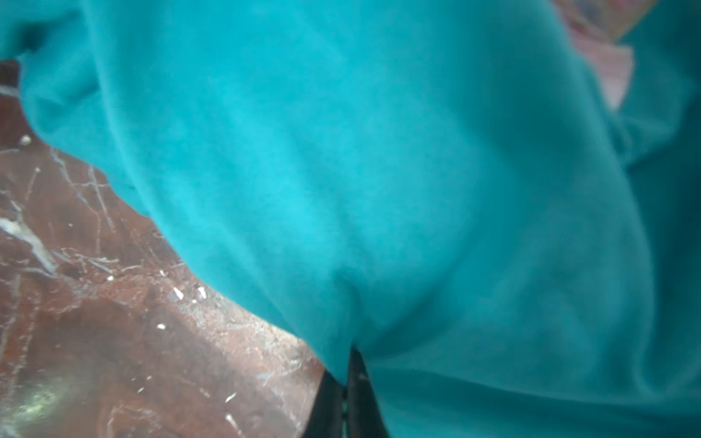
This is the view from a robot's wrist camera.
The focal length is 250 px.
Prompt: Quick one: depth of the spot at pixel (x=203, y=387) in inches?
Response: Roughly 4 in from the viewpoint.

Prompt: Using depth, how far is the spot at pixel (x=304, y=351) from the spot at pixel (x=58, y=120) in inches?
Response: Around 5 in.

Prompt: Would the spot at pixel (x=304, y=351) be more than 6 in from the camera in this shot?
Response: No

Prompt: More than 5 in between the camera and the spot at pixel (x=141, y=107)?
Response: No

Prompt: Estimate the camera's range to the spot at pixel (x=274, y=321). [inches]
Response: The camera is 4 in from the spot at pixel (x=274, y=321).

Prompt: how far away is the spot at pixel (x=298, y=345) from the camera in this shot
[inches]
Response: The camera is 4 in from the spot at pixel (x=298, y=345).

